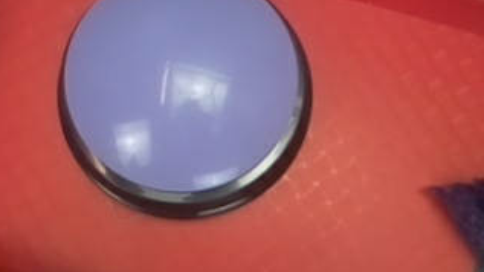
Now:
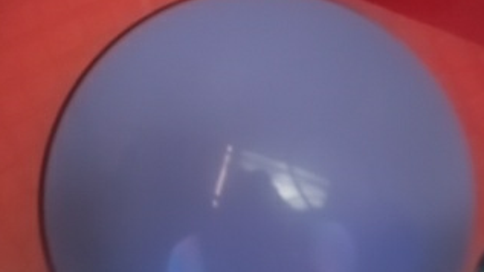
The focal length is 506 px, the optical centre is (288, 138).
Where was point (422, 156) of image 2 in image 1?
[265, 45]
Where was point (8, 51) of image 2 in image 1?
[29, 25]
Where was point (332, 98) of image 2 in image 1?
[212, 19]
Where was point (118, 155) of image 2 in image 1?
[101, 58]
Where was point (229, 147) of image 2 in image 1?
[159, 48]
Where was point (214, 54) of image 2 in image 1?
[147, 2]
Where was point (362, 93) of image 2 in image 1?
[229, 15]
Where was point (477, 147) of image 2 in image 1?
[327, 55]
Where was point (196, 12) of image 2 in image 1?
out of view
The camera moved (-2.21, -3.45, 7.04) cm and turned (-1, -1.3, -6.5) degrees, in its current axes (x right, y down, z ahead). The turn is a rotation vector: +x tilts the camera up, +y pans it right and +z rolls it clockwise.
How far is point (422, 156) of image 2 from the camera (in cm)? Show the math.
In image 1: (265, 45)
Lens distortion: small
With the camera's turn undone = (265, 45) rotated by (1, 1.3, 6.5) degrees = (288, 35)
Disparity in x = 288 - 422 = -134 px
Pixels from centre = 288 - 288 = 0 px
Depth = (focal length × move right - pixels from centre × move ahead) / disparity = (506 × (-2.21) - 0 × 7.04) / (-134) = (-1118.26 - 0) / (-134) = -1118.26 / (-134) = 8.3 cm
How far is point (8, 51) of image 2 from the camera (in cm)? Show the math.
In image 1: (29, 25)
Lens distortion: too large to triangulate
Estimated depth ≈ 10.9 cm
